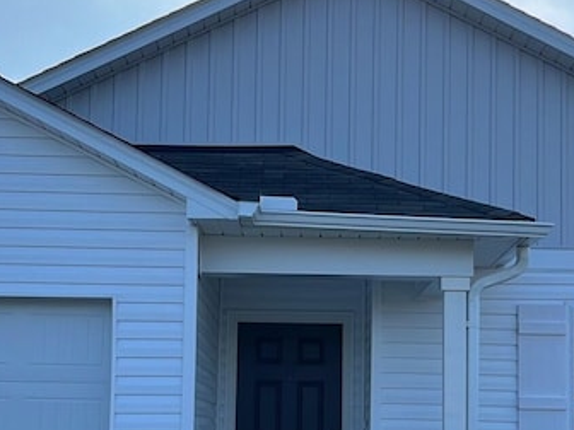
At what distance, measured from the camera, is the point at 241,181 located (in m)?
7.62

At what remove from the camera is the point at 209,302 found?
8268 millimetres

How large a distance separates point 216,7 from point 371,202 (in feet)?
9.08

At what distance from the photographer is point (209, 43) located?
9.33m

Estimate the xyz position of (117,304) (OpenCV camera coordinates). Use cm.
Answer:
(-113, 61, 695)

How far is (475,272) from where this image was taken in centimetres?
830

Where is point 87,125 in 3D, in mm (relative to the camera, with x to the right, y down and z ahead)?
(-1289, -572, 6880)

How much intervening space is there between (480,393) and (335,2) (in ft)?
12.0

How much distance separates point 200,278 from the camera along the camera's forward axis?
7503mm

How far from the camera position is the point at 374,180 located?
8.26m

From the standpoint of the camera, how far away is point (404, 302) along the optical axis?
861 cm

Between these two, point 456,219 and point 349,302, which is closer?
point 456,219

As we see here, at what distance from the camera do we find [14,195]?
7.04 meters

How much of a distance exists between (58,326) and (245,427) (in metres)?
2.39

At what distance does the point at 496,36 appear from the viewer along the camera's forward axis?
9.18 metres

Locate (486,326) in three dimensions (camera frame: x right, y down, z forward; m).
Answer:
(1.67, 0.94, 8.57)

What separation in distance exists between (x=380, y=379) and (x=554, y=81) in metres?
2.99

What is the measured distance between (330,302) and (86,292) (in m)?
2.71

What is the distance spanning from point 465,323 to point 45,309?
2964mm
